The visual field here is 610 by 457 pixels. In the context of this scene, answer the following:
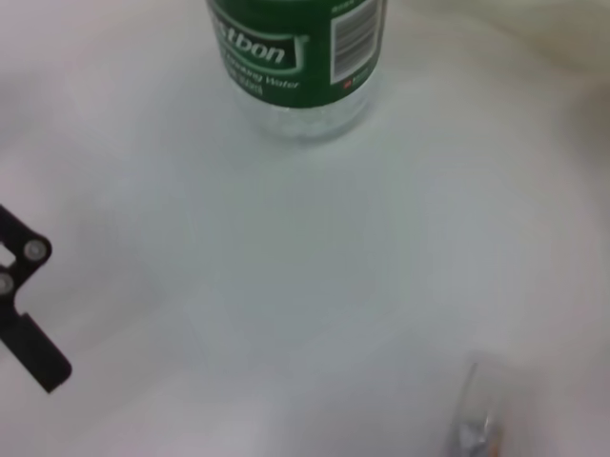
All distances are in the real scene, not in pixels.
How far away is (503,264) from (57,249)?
6.50 inches

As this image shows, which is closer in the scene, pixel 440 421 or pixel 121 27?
pixel 440 421

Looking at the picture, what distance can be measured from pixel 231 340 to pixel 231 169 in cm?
6.7

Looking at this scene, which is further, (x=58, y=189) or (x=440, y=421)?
(x=58, y=189)

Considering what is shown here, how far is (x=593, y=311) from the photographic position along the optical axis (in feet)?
0.67

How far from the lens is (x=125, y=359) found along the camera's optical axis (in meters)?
0.20

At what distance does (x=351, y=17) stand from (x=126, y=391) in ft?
0.47

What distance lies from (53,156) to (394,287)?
14.4 centimetres

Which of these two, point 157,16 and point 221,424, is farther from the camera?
point 157,16

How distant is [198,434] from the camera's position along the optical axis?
0.633ft

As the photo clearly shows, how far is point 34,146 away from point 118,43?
0.06 meters

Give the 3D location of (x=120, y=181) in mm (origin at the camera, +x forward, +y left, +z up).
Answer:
(227, 75, 19)

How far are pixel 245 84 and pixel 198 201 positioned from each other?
0.163 ft

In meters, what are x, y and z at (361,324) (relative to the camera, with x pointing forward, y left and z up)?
(0.205, -0.018, -0.034)

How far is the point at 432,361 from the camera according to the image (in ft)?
0.66

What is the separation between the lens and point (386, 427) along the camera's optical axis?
0.19 meters

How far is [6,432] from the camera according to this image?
19.5 centimetres

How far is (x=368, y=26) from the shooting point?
0.18 meters

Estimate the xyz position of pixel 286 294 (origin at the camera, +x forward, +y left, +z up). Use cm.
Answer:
(20.9, 0.9, -2.4)

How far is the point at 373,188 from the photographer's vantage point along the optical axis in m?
0.22

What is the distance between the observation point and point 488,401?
195 millimetres
